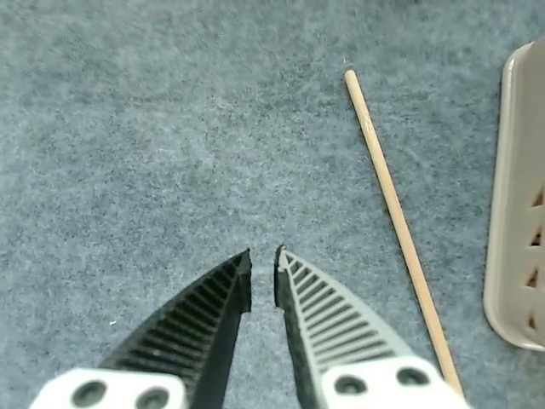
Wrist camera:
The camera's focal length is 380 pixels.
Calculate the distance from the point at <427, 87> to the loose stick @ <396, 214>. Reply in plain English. Close to 6.6 centimetres.
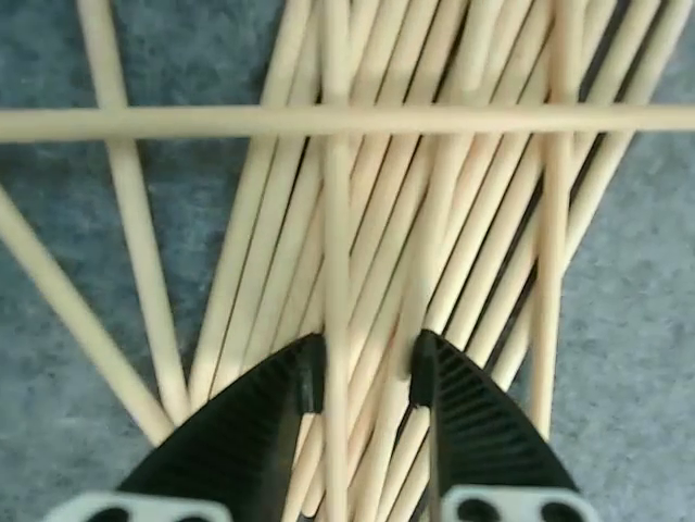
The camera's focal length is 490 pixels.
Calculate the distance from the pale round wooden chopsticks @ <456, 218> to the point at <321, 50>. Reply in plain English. Close to 4.9 centimetres.
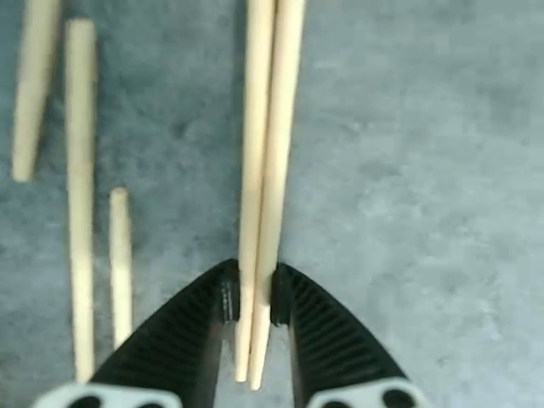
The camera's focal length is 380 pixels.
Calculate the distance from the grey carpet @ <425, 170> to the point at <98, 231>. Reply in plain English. Close to 9.8 centimetres.
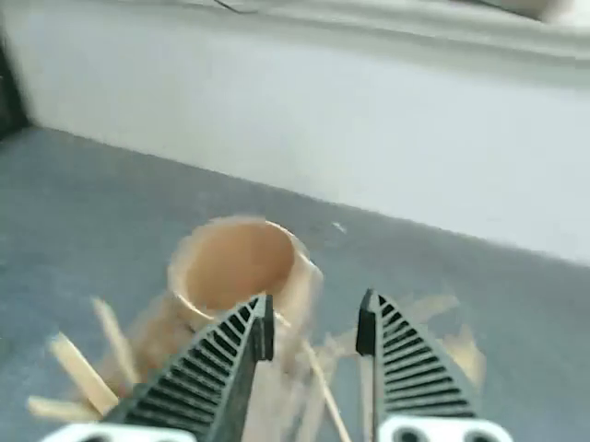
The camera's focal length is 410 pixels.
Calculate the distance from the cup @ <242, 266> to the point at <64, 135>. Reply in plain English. Close to 56.9 centimetres.
